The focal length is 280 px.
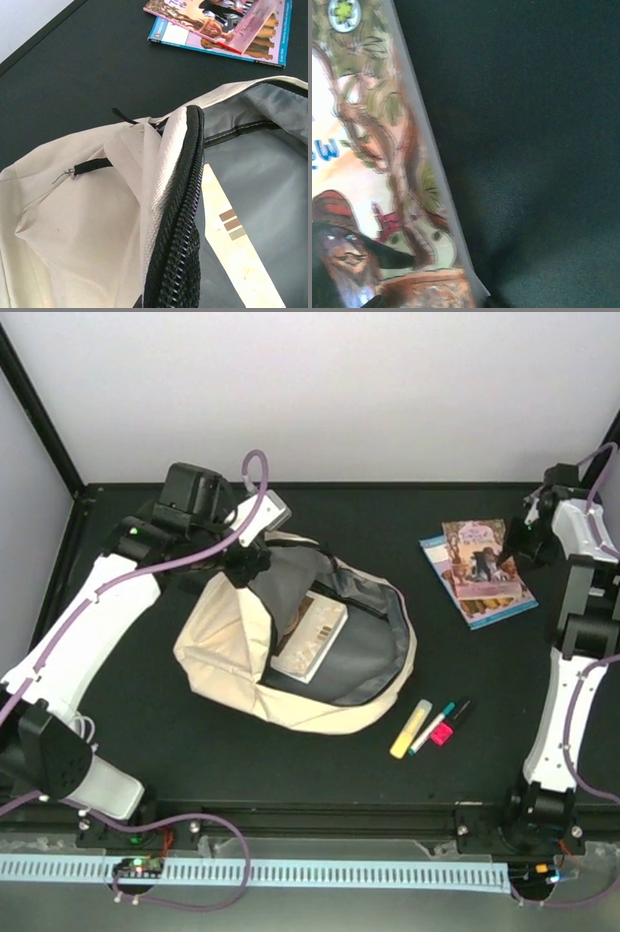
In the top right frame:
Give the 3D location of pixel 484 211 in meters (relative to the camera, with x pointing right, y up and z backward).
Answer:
(0.007, -0.022, -0.106)

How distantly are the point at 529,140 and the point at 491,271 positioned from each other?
0.052m

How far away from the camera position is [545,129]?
4.01 inches

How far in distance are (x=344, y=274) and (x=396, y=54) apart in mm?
82

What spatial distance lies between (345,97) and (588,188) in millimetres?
90

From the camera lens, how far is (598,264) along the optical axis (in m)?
0.105

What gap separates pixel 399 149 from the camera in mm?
91

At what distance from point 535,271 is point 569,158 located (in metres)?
0.043

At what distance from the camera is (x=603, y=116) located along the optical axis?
0.100m

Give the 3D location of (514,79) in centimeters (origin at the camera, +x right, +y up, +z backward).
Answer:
(1.6, 2.6, -10.0)

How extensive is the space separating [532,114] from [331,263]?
0.092 m

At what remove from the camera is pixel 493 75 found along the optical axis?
0.328 feet

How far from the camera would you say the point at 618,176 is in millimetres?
102

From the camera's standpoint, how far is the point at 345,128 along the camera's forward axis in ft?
0.299

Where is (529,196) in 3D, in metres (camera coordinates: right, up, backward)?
(0.023, -0.016, -0.105)

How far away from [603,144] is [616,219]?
2.7 centimetres

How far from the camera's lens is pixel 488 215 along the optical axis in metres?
0.106

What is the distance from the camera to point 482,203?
10.6 centimetres
